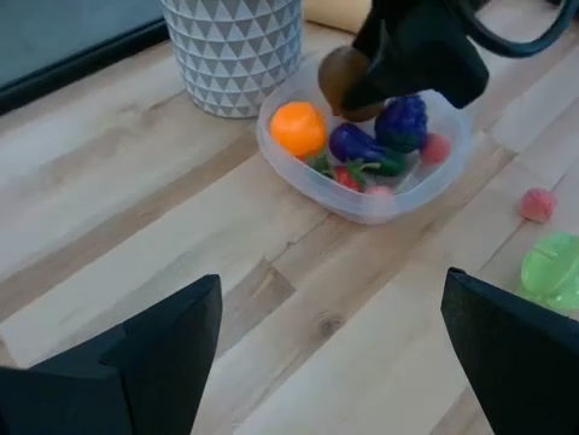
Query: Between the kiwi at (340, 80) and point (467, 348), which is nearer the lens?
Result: Point (467, 348)
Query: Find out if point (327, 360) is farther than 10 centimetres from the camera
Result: Yes
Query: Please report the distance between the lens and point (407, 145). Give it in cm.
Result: 34.5 centimetres
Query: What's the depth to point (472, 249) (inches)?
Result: 12.9 inches
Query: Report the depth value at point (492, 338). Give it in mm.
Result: 81 millimetres
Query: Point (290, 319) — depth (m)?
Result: 0.294 metres
